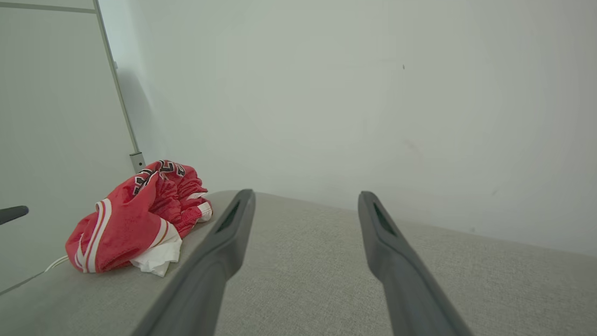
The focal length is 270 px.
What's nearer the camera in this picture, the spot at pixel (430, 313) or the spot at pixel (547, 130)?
The spot at pixel (430, 313).
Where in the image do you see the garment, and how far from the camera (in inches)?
(132, 219), 14 inches
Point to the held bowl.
I can't tell, because I don't see any held bowl.
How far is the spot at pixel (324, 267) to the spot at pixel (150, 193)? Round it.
10 inches.
